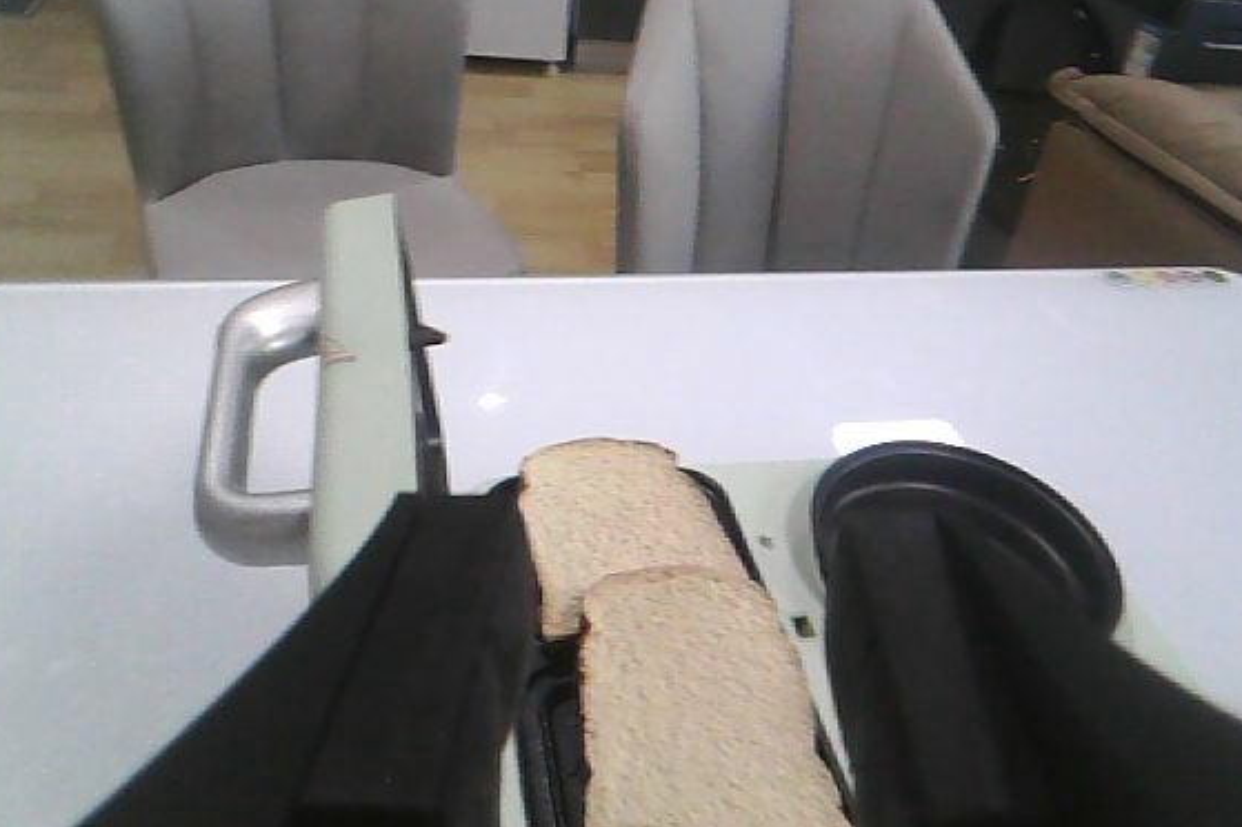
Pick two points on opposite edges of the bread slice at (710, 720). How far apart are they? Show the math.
Physical span ≈ 9.8 cm
Edges: (586, 724), (815, 717)
Span in the image = √((815 - 586)² + (724 - 717)²) = 229 px
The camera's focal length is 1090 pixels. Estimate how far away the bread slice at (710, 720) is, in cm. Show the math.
Depth = focal length · physical span / span in the image = 1090 · 9.8 / 229 = 46.6 cm
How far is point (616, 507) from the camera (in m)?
0.574
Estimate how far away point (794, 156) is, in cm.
142.7
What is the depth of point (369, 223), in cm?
44.8
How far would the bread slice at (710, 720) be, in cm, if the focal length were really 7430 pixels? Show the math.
Depth = focal length · physical span / span in the image = 7430 · 9.8 / 229 = 318.0 cm
